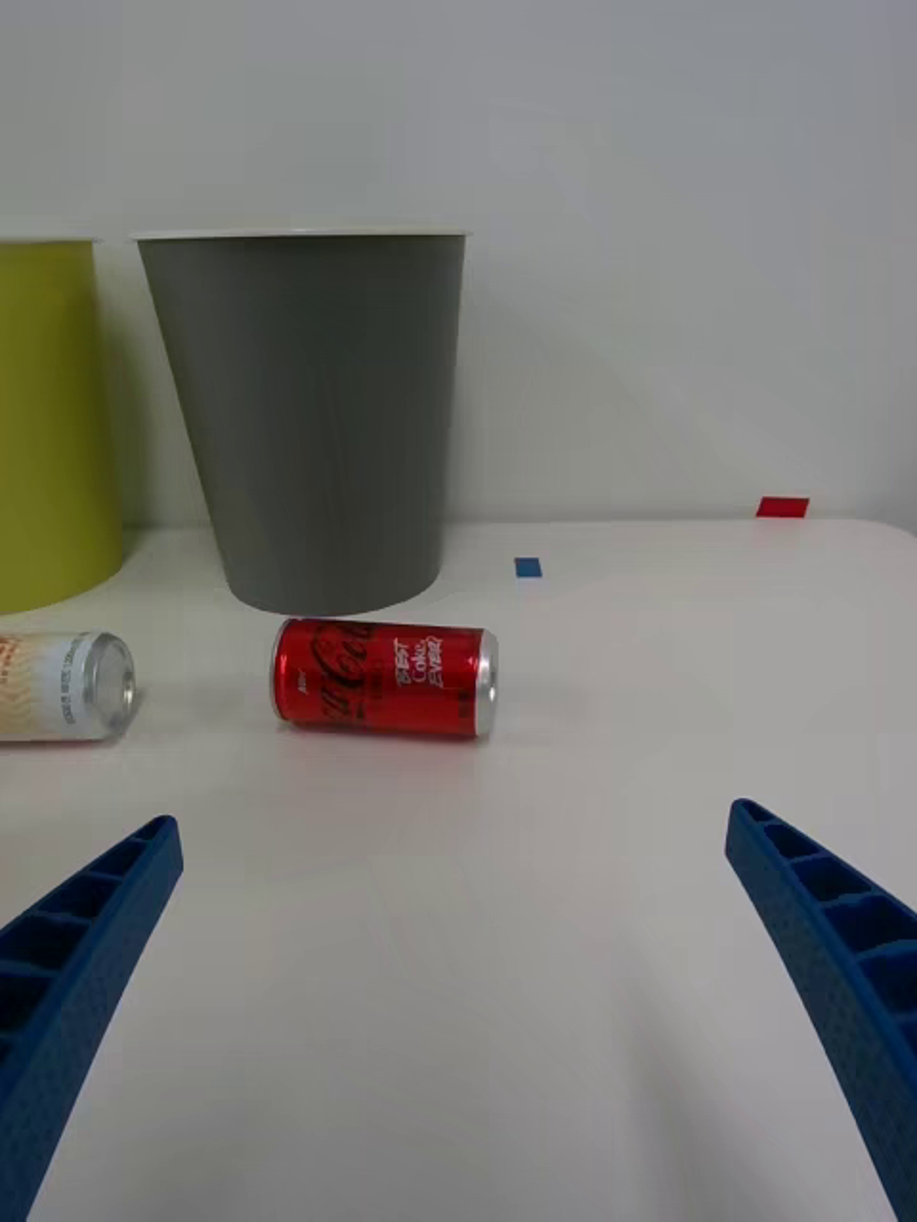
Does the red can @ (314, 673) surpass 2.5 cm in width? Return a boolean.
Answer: True
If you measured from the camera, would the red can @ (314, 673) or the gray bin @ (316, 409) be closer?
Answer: The red can
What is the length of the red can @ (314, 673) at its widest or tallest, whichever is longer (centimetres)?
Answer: 10.6 cm
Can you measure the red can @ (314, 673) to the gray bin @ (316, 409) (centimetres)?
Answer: 16.1 cm
